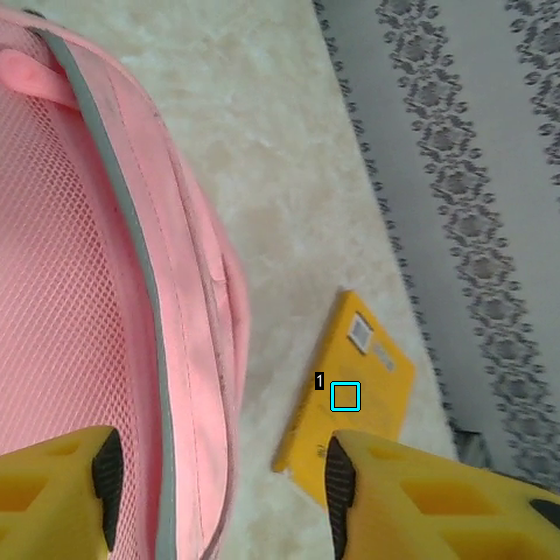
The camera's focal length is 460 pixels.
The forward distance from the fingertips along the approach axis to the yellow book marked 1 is 29 centimeters.
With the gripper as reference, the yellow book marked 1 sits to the right.
